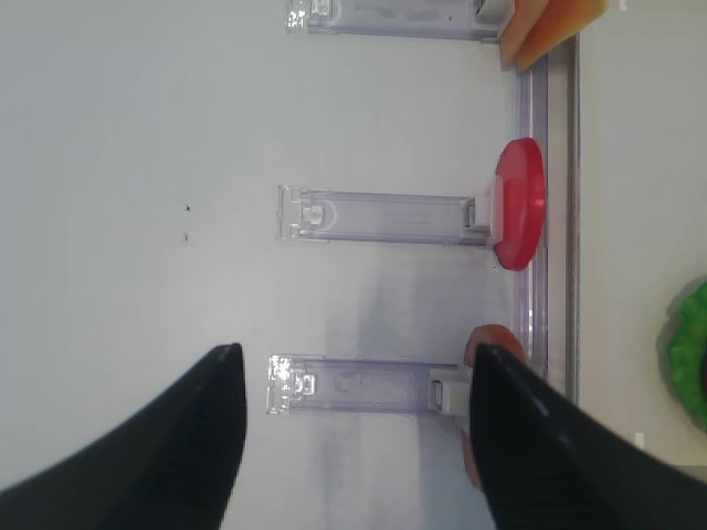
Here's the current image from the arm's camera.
(1) If you stretched a string from the surface at (323, 82) straight to the surface at (319, 431), how long would it be?
Solution: 243 mm
(2) Under 200 mm from the camera, the surface at (464, 295)? Write 1 for yes and 0 for no.
Solution: 0
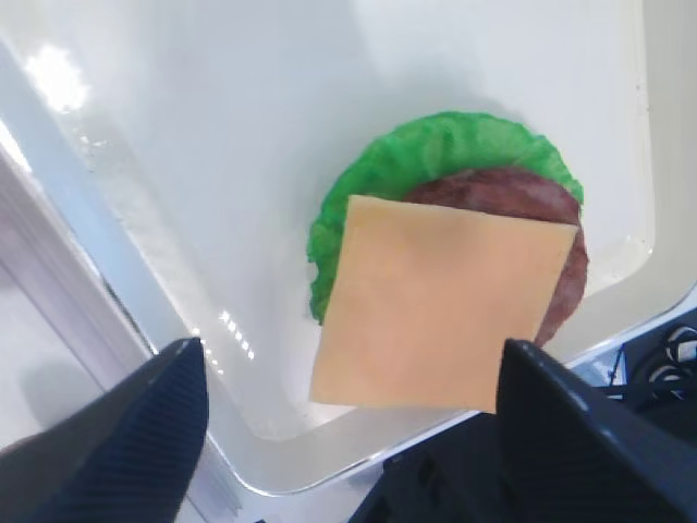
(3) If you stretched a string from the surface at (512, 454) straight to the surface at (161, 49), how long would it be?
Solution: 161 mm
(4) Under 500 mm from the camera, the surface at (643, 17)? Write 1 for yes and 0 for no.
Solution: 1
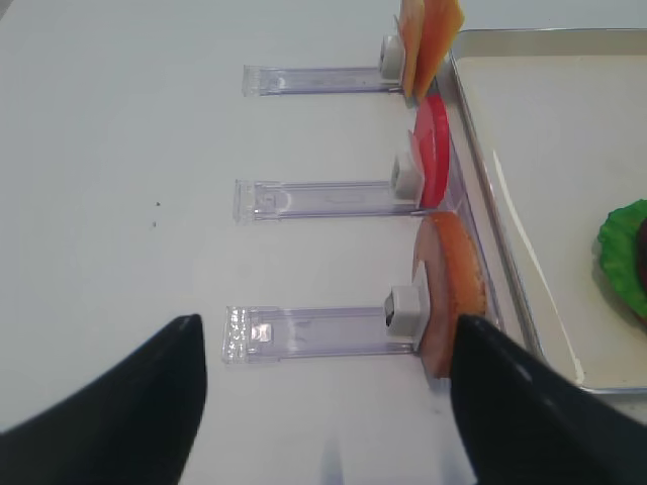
(5) If you stretched a string from the surface at (269, 172) straight to the surface at (22, 71), how long would it be?
Solution: 286 mm
(6) Under 250 mm from the camera, the surface at (269, 172)? Write 1 for yes and 0 for no.
Solution: 0
